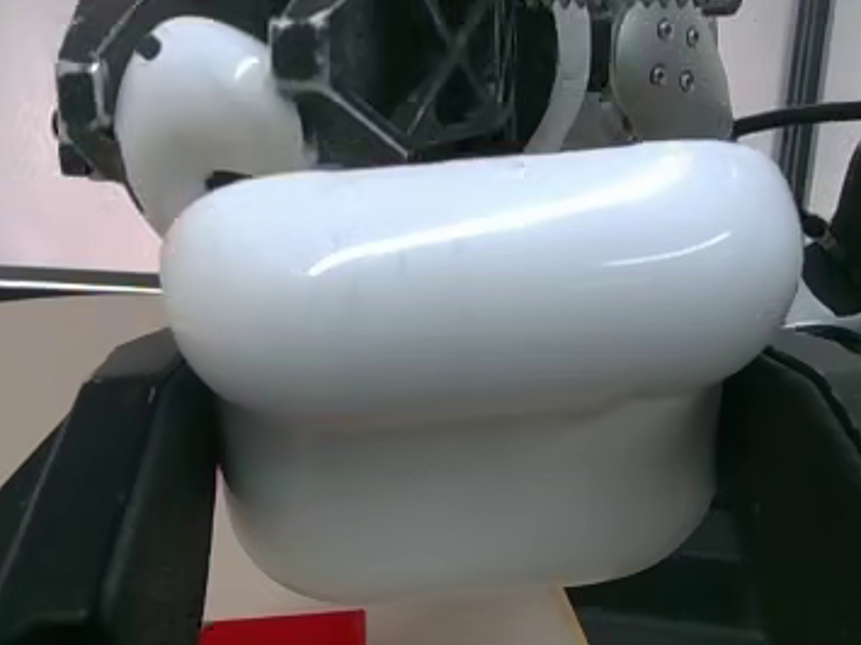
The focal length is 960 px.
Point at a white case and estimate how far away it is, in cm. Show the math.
Pixel: (476, 355)
Edges: (220, 398), (757, 353)
Size in the image = √((757 − 220)² + (398 − 353)²) = 539 px
Actual size ≈ 4.5 cm
Distance from the camera = focal length × actual size / size in the image = 960 × 4.5 / 539 = 8.0 cm
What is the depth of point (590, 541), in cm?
9.3
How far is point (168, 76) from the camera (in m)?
0.091
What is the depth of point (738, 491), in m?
0.088
